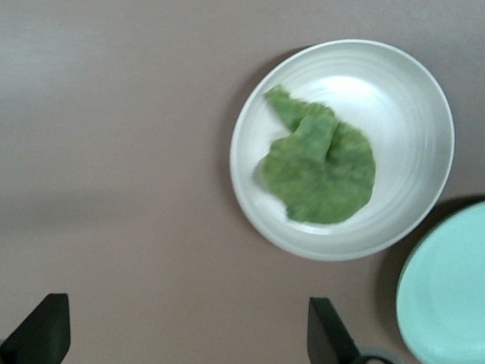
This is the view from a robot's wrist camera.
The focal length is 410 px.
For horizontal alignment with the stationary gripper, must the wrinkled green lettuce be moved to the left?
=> yes
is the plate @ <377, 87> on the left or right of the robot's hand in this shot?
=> right
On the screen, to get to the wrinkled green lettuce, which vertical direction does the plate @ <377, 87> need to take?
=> down
